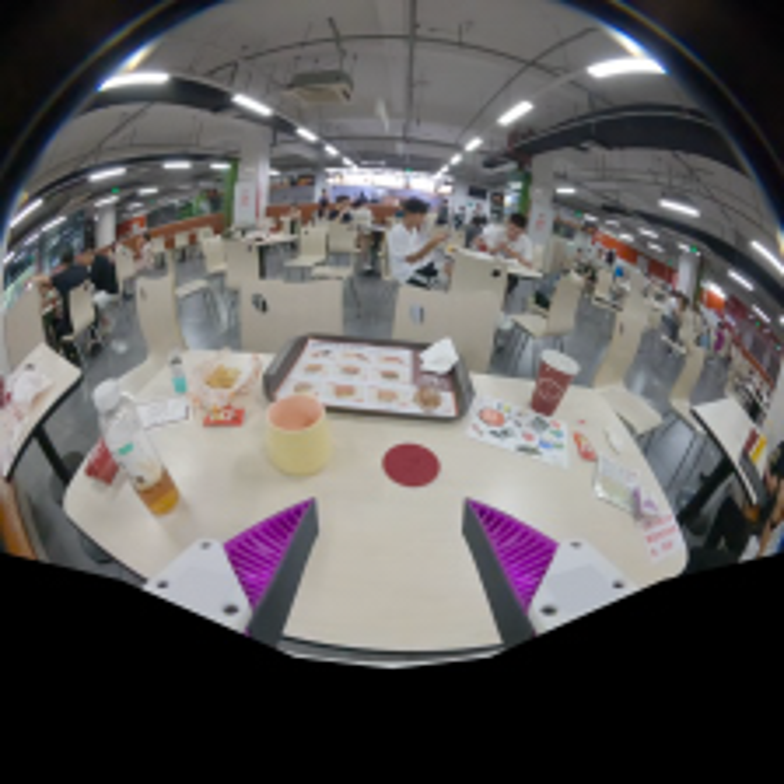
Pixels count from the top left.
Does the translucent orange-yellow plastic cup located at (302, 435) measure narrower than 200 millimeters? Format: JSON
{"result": true}
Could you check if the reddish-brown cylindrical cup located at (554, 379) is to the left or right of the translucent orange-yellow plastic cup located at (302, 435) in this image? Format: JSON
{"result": "right"}
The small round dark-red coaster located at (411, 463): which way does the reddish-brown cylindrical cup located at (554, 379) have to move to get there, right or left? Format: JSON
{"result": "left"}
